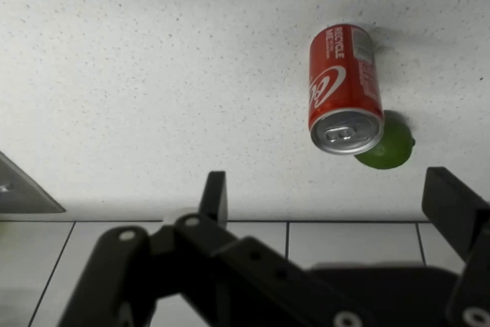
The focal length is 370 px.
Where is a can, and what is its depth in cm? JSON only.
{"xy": [345, 104], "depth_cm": 26.1}
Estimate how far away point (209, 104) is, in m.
0.419
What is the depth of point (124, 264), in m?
0.096
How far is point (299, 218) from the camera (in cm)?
61.6
